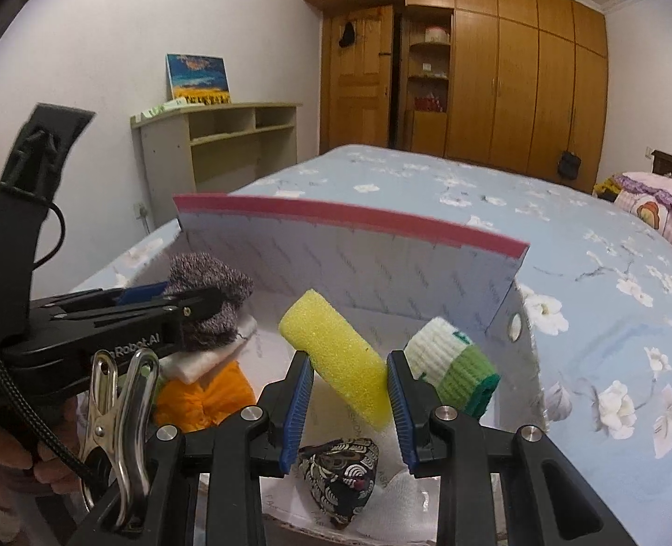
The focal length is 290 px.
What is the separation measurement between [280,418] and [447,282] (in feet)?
0.491

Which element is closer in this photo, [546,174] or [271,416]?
[271,416]

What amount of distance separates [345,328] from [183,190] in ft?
4.327

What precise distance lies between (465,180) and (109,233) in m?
1.514

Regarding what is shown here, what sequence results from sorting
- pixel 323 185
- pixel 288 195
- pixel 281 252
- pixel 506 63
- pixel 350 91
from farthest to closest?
1. pixel 350 91
2. pixel 506 63
3. pixel 323 185
4. pixel 288 195
5. pixel 281 252

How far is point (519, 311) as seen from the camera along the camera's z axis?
15.3cm

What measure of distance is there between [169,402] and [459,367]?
0.163 meters

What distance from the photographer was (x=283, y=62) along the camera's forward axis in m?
2.061

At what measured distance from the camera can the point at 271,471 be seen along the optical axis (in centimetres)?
6.2

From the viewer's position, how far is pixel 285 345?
201 mm

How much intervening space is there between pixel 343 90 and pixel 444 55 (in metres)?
1.192

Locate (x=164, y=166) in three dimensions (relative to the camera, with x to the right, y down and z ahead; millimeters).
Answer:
(-813, -507, 1118)

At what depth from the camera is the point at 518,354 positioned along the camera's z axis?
14.3 centimetres

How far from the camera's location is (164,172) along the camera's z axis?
44.77 inches

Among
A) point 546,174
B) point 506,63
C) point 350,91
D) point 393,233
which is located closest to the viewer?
point 393,233

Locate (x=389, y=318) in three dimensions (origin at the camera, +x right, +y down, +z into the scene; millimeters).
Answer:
(42, 36, 221)

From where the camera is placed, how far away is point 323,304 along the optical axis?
0.132 m

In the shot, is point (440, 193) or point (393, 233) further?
point (440, 193)

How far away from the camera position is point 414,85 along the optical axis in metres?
2.485

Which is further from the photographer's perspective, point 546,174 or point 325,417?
point 546,174

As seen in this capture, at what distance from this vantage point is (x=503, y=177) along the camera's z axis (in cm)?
91.3

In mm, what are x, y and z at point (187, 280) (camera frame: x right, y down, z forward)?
(-100, 4, 175)
